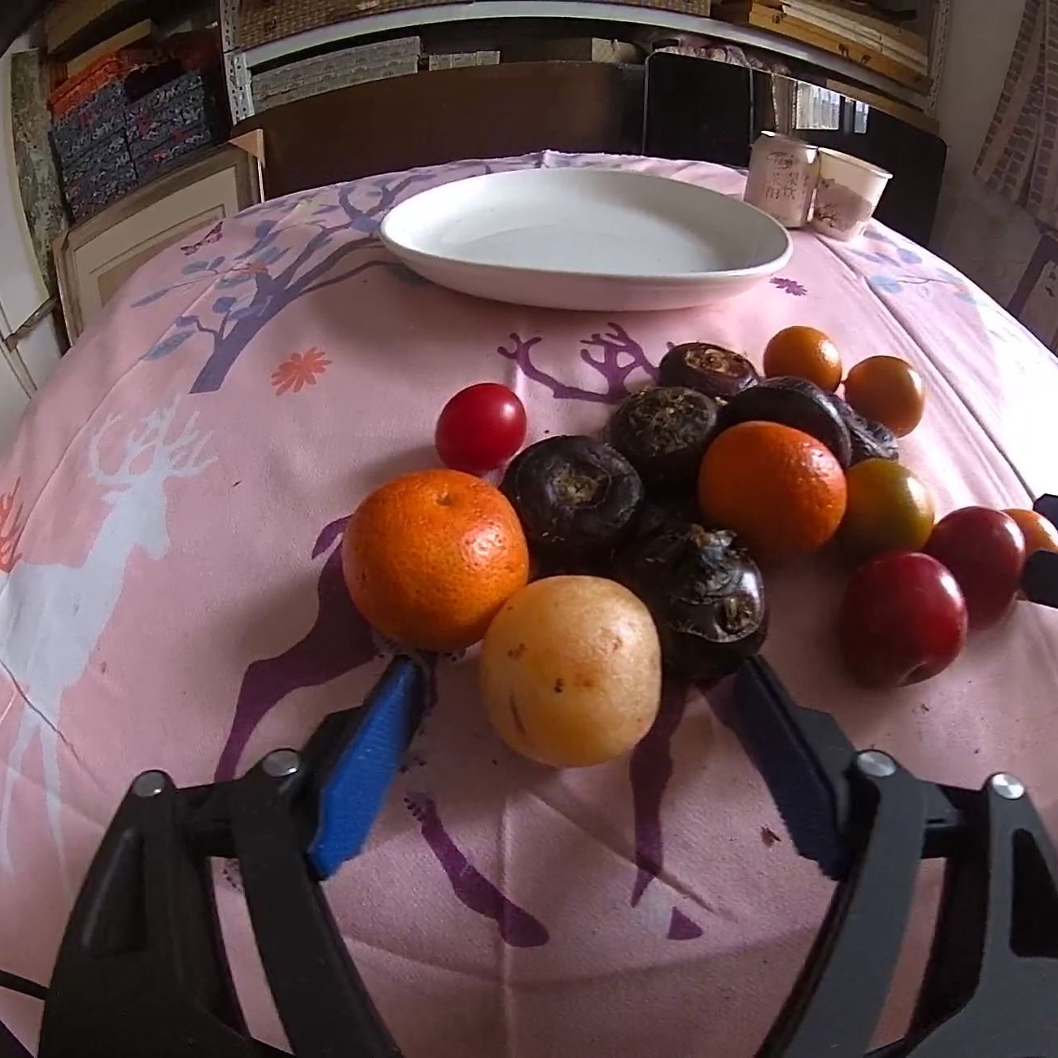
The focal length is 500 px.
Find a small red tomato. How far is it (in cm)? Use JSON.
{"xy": [482, 424], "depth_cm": 15.1}
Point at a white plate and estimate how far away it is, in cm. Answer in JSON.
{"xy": [604, 240], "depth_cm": 29.9}
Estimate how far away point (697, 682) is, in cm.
12.7
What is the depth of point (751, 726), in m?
0.094
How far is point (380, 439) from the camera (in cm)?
17.6
